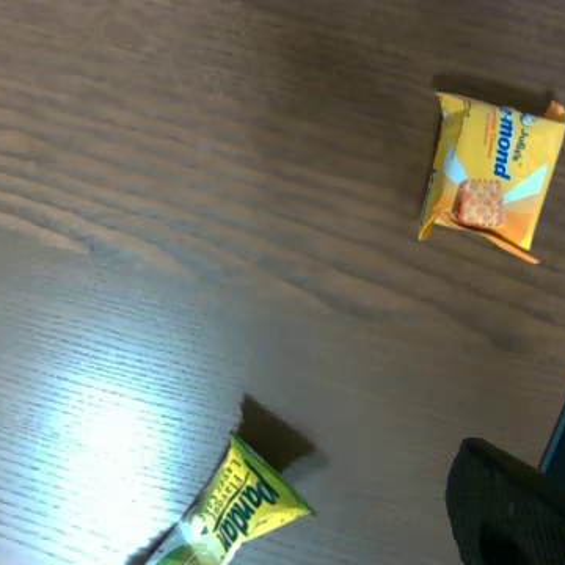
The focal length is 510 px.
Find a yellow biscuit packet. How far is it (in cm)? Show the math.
Location: (498, 142)
Opposite edges: (484, 236), (503, 108)
Apparent size = √((503 - 484)² + (236 - 108)²) = 129 px
True size ≈ 5.9 cm
Depth = focal length · true size / apparent size = 510 · 5.9 / 129 = 23.3 cm
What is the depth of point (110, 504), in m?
0.29
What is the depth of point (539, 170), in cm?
23.4
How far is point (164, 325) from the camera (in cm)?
27.6
